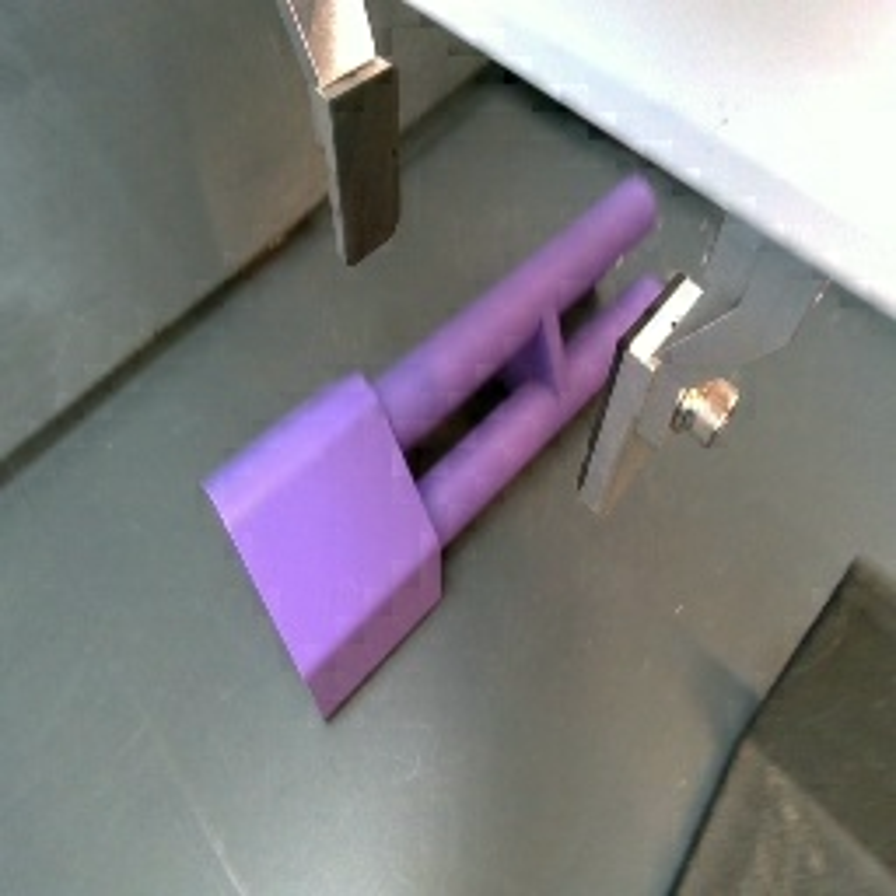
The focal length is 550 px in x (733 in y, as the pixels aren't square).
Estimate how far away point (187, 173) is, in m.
0.204
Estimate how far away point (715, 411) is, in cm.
10.7
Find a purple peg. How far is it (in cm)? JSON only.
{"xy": [327, 519], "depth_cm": 12.5}
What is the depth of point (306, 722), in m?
0.146
